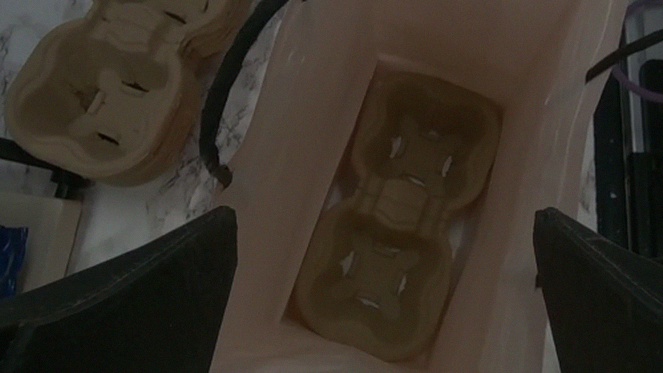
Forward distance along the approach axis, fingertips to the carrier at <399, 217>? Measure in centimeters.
About 12.9 cm along the axis.

